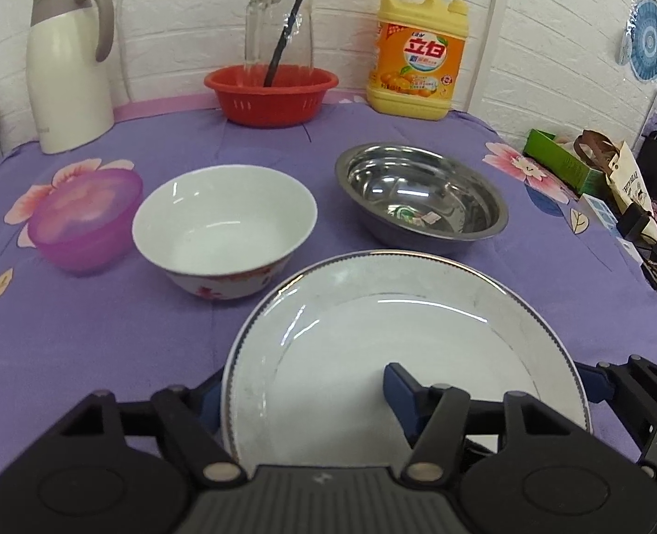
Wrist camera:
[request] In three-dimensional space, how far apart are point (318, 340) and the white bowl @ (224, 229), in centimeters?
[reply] 12.4
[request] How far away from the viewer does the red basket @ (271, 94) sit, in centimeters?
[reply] 36.7
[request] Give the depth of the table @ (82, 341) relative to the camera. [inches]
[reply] 6.9
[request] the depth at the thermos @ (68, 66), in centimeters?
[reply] 30.1
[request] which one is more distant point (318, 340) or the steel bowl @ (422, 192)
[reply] steel bowl @ (422, 192)
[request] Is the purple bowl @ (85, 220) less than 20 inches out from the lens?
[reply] Yes.
